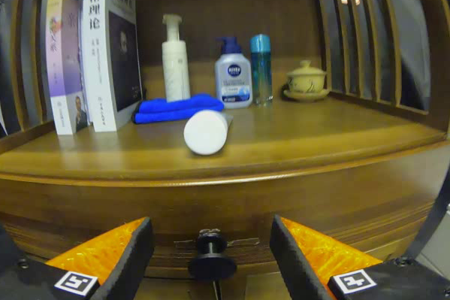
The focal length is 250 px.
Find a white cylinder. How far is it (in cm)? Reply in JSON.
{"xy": [206, 131], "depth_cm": 20.4}
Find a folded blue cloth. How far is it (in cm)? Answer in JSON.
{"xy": [176, 108], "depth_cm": 35.9}
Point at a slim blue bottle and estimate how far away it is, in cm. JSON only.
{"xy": [261, 68], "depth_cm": 41.5}
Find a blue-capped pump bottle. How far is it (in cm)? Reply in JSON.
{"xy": [233, 74], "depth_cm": 39.8}
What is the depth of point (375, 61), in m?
0.315
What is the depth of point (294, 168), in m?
0.186
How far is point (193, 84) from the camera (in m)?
0.509
